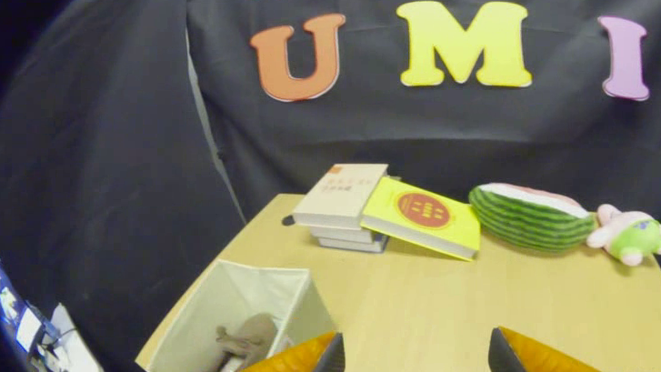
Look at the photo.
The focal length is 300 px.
1. the depth at the spot at pixel (326, 263)?
(A) 69 centimetres
(B) 124 centimetres
(A)
2. Nearer to camera: the watermelon toy at (532, 216), or the yellow book at (423, 218)?
(A) the watermelon toy
(B) the yellow book
(A)
3. Could you estimate how far the pink-green plush at (630, 235) is from the camera?
(A) 38 centimetres
(B) 112 centimetres
(C) 78 centimetres
(D) 55 centimetres
(A)
4. Compute the depth of the wooden table at (441, 323) in camera coordinates.
(A) 70 centimetres
(B) 44 centimetres
(B)
5. So how far away from us is the white storage box at (236, 321) in this picture?
(A) 108 centimetres
(B) 50 centimetres
(B)
